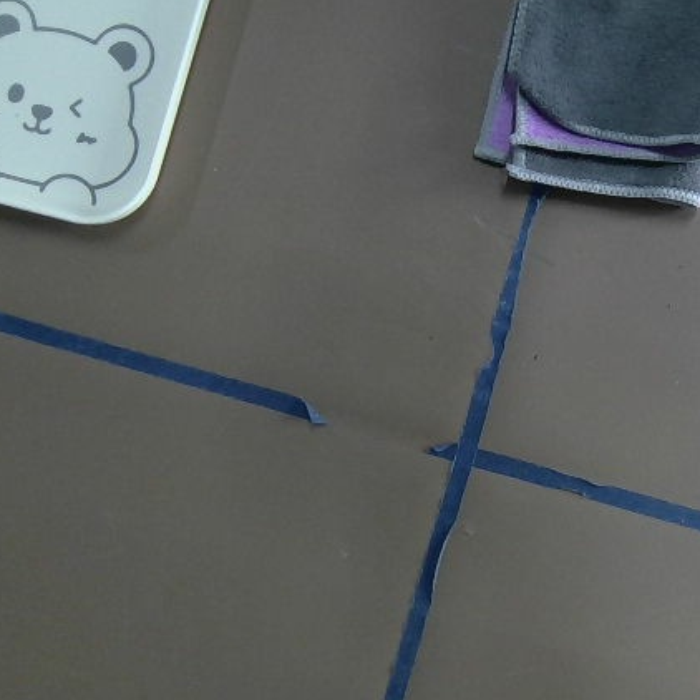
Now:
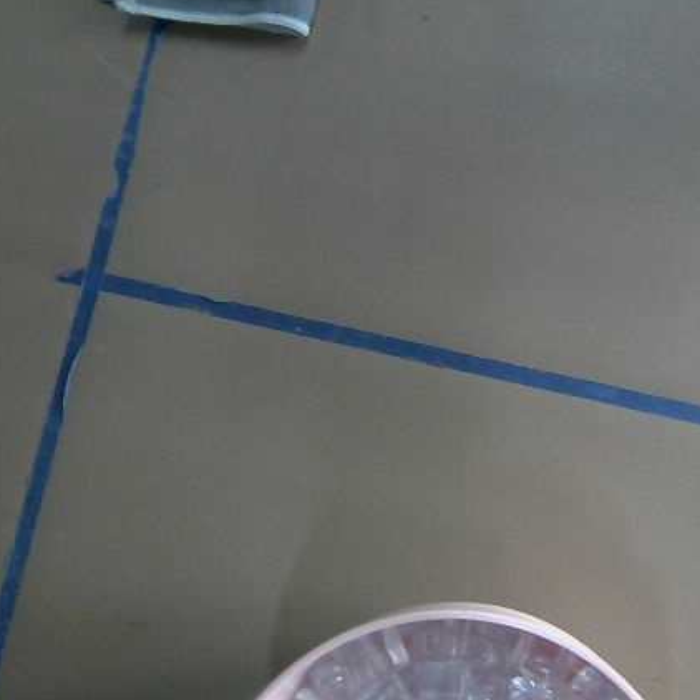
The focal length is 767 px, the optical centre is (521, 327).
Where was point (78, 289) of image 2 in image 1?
[450, 464]
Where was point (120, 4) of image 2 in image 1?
[510, 169]
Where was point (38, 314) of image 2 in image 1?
[407, 489]
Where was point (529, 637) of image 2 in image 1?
out of view
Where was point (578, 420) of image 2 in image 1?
out of view
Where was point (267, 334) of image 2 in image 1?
[648, 522]
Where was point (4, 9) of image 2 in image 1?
[375, 163]
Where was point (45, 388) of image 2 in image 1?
[412, 569]
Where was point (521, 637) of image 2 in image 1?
out of view
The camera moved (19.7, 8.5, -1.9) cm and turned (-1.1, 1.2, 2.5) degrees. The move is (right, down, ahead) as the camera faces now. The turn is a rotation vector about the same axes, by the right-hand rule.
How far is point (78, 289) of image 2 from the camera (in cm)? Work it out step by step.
Match in image 1: (450, 464)
Lens distortion: small
Corrected for the turn = (450, 464) rotated by (1.1, -1.2, -2.5) degrees = (440, 452)
Shift in x = 440 − 78 = 362 px
Pixels from centre = 440 − 521 = -81 px
Depth = (focal length × move right − pixels from centre × move ahead) / shift = (767 × 19.7 − (-81) × (-1.9)) / 362 = (15109.9 − 153.9) / 362 = 14956 / 362 = 41.3 cm
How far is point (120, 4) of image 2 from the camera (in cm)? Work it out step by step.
Match in image 1: (510, 169)
Lens distortion: small
Corrected for the turn = (510, 169) rotated by (1.1, -1.2, -2.5) degrees = (487, 154)
Shift in x = 487 − 120 = 367 px
Pixels from centre = 487 − 521 = -34 px
Depth = (focal length × move right − pixels from centre × move ahead) / shift = (767 × 19.7 − (-34) × (-1.9)) / 367 = (15109.9 − 64.6) / 367 = 15045.3 / 367 = 41.0 cm
